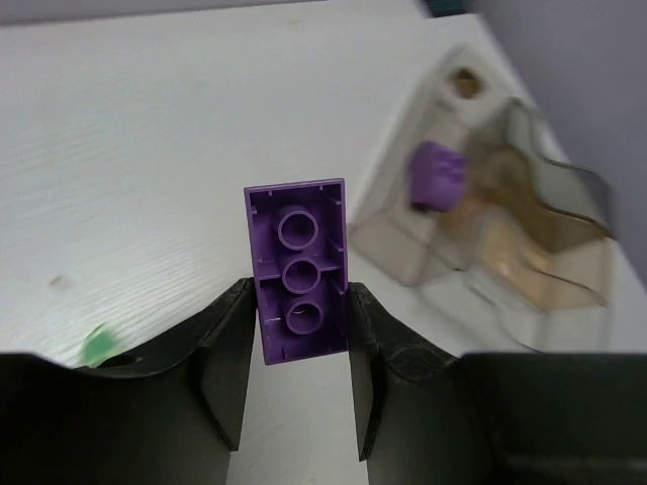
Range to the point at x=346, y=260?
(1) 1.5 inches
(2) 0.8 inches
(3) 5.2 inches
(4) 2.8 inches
(3)
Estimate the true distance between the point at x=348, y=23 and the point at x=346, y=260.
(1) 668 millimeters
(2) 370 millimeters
(2)
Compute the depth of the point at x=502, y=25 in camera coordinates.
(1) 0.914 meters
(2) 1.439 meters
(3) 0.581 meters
(3)
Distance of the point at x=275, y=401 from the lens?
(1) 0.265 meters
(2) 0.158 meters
(1)
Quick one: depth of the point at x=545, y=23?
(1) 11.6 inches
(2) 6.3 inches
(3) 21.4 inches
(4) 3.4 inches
(3)
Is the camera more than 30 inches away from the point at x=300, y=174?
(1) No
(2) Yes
(1)
